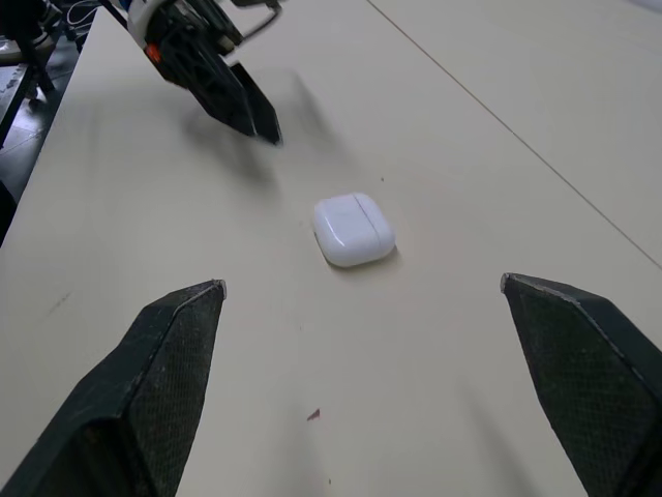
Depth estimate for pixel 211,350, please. 9.3cm
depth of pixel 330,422 17.6cm
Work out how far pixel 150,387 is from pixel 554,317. 7.6cm
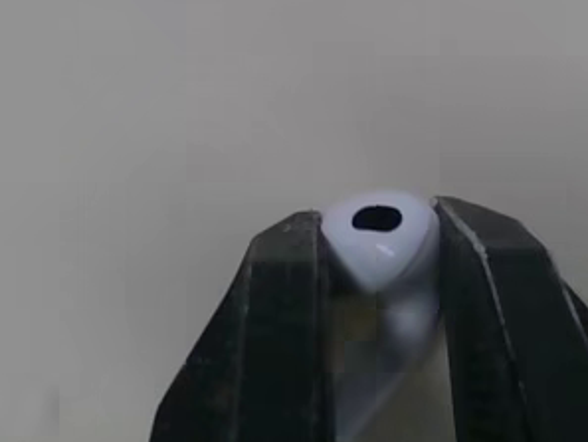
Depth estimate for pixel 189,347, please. 10.1cm
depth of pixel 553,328 6.9cm
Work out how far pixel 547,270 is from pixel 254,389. 3.0cm
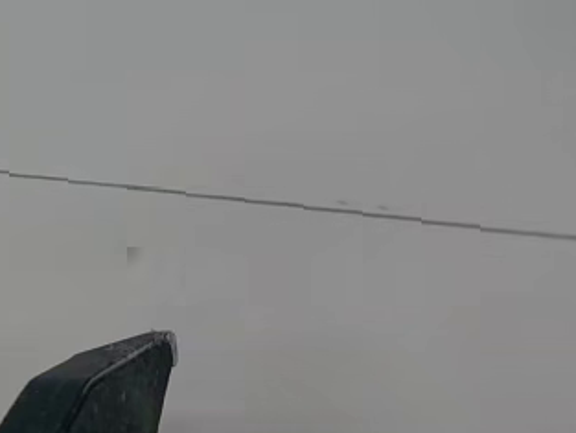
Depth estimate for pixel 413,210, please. 19.4cm
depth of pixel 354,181 20.2cm
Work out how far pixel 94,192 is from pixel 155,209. 1.6cm
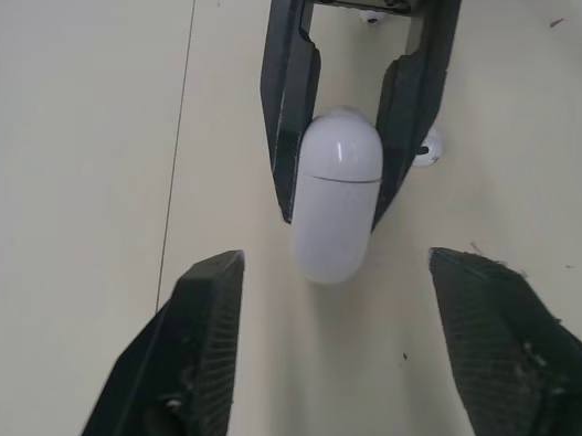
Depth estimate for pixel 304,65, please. 11.6cm
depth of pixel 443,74 11.7cm
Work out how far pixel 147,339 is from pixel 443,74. 9.9cm
